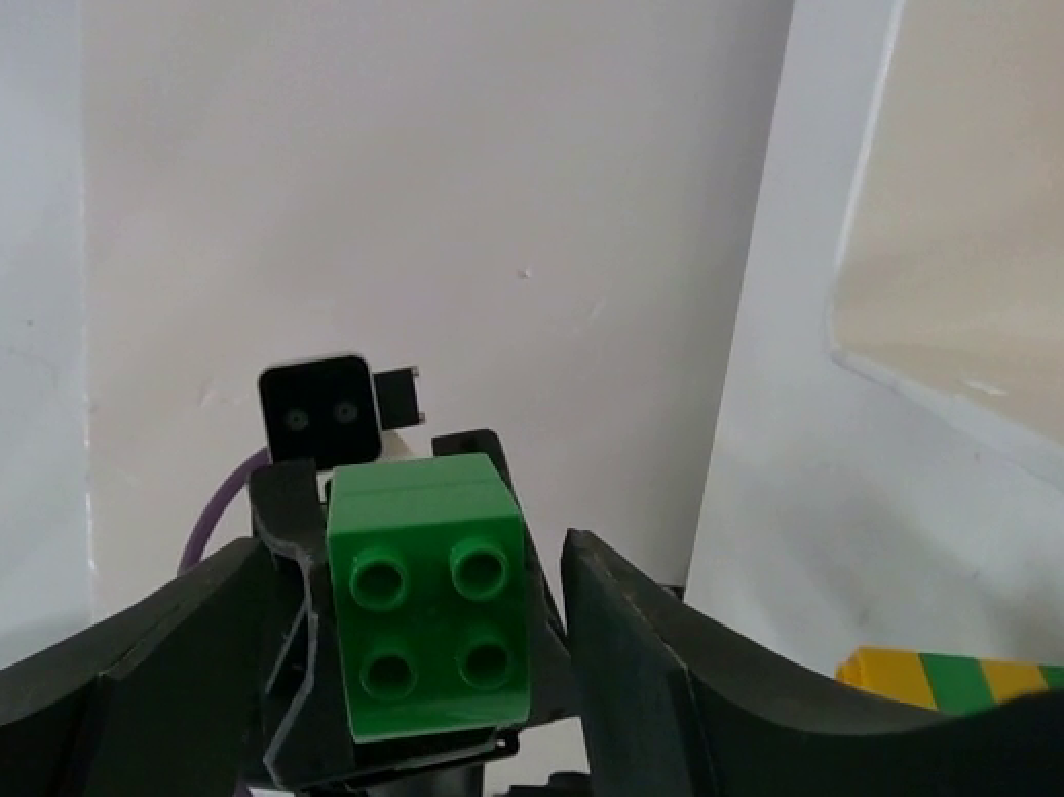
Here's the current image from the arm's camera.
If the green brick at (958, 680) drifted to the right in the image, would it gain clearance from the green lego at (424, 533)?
yes
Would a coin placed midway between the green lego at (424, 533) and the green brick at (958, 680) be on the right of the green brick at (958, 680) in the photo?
no
